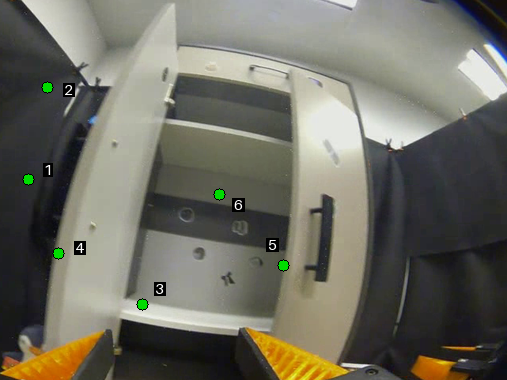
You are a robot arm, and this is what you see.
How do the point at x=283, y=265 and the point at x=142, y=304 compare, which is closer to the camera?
the point at x=142, y=304

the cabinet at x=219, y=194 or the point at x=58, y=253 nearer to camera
the point at x=58, y=253

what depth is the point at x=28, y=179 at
~25.9 inches

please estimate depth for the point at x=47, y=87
~27.8 inches

